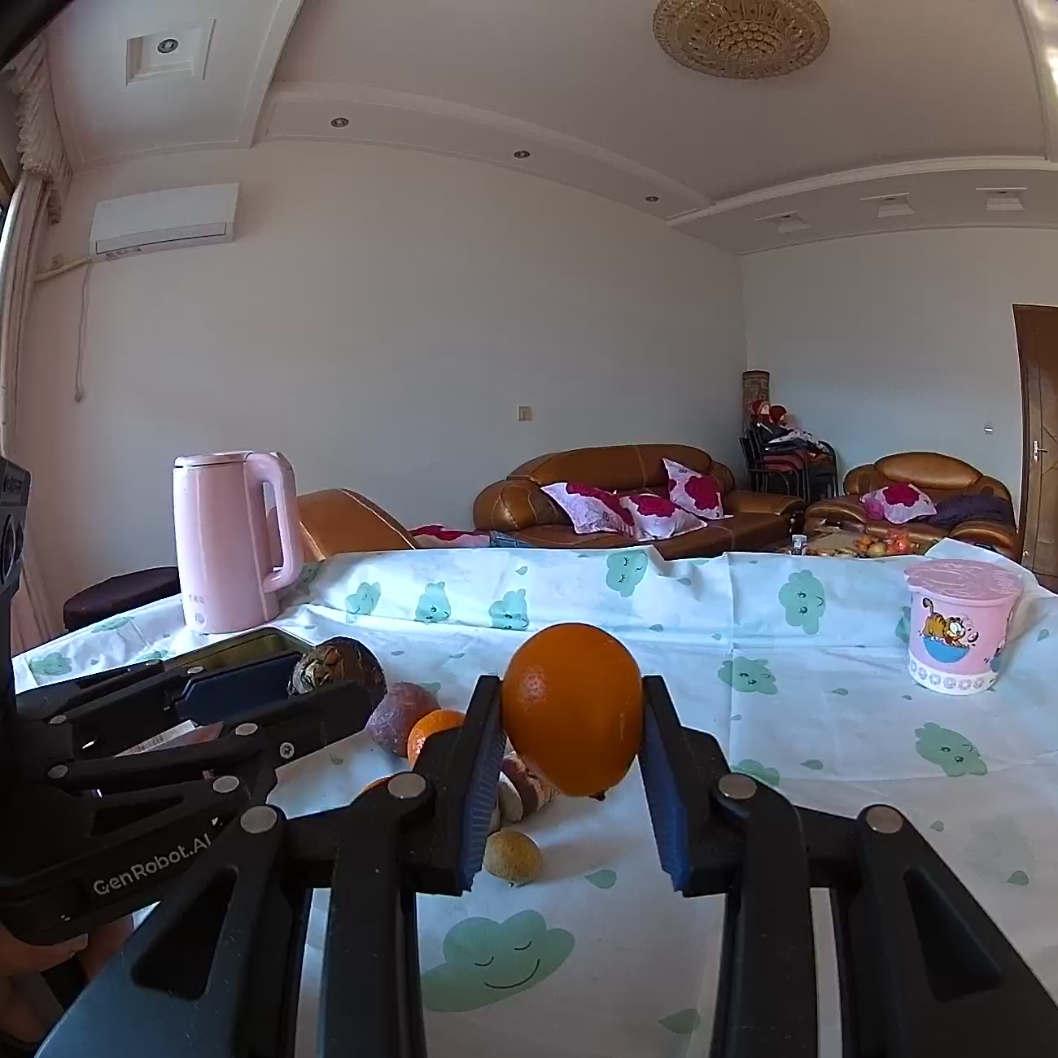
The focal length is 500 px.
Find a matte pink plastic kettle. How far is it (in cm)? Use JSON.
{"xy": [223, 526], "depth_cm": 49.6}
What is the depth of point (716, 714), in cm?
32.1
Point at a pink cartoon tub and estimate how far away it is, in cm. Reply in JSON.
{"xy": [964, 601], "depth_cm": 26.9}
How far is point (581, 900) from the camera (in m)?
0.180
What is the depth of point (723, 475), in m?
3.628
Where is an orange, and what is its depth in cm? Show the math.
Pixel: (570, 688)
Edges: (502, 709), (641, 709)
Span in the image = 641 - 502 = 139 px
Actual span ≈ 3.1 cm
Distance = focal length * actual span / span in the image = 500 * 3.1 / 139 = 11.2 cm
